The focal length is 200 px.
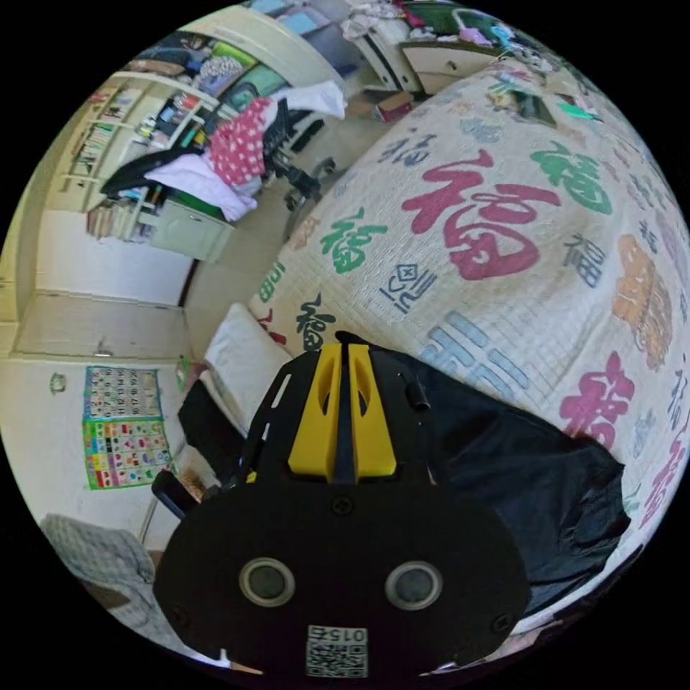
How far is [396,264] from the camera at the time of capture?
0.245 metres

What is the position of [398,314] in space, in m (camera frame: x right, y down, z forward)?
(0.063, -0.045, 0.237)

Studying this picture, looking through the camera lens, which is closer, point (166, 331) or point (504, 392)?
point (504, 392)

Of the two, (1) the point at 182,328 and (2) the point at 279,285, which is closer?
(2) the point at 279,285

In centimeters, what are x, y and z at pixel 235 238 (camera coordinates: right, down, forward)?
(-95.1, -97.0, 141.0)

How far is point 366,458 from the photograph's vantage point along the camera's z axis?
62 mm

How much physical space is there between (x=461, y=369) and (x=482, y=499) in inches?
6.41

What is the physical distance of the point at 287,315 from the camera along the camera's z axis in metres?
0.343

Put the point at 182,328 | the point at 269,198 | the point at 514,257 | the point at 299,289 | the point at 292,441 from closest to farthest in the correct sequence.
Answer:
the point at 292,441, the point at 514,257, the point at 299,289, the point at 269,198, the point at 182,328

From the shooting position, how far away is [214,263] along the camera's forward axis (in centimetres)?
160.3

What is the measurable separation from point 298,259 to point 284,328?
0.129 m

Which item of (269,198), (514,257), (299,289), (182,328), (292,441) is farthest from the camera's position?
(182,328)

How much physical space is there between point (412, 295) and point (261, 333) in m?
0.271

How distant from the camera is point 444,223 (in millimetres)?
217

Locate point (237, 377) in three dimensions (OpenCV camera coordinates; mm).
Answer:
(-209, 49, 352)

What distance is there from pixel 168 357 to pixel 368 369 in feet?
7.402

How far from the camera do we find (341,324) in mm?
280

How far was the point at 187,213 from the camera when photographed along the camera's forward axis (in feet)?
3.354

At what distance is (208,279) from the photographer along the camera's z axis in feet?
5.422

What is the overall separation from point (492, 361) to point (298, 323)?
0.283m

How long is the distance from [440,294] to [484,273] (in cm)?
6.0

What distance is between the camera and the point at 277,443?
0.066 metres

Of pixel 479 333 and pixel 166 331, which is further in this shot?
pixel 166 331
